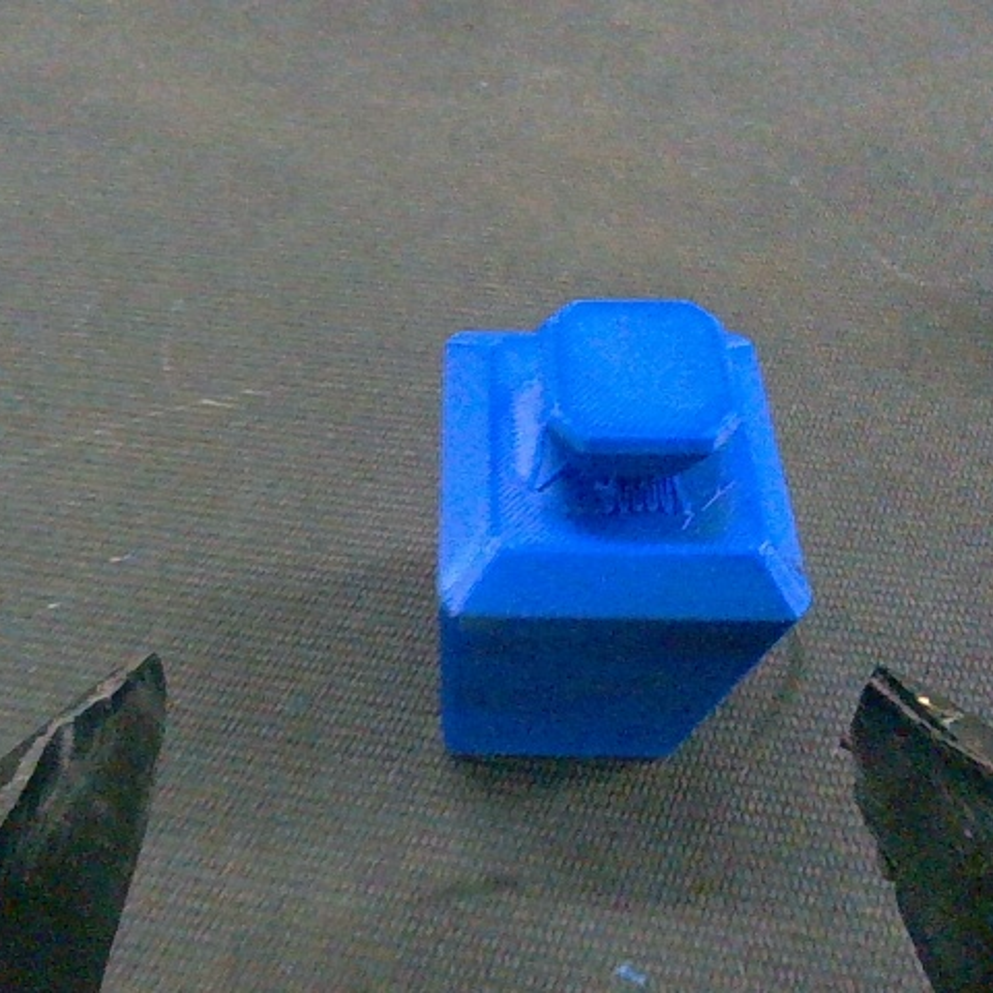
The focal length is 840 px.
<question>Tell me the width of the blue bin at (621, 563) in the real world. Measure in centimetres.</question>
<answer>4 centimetres</answer>
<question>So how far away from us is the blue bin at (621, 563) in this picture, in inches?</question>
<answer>4 inches</answer>
